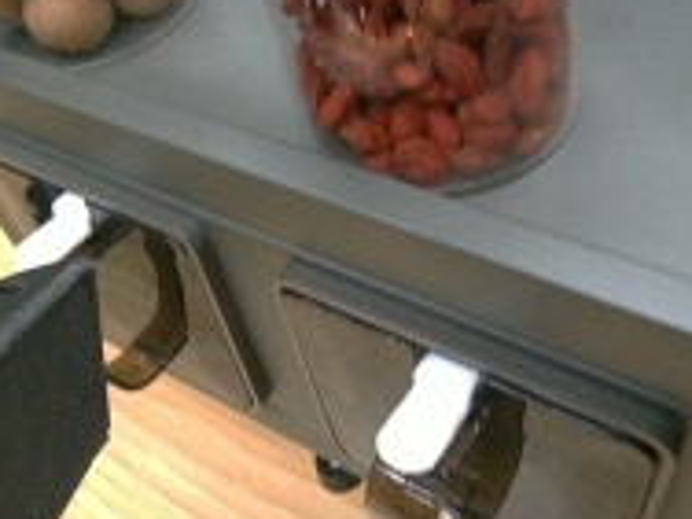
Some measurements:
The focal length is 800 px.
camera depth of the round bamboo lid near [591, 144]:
Not visible
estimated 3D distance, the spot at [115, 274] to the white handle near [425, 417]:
4.1 inches
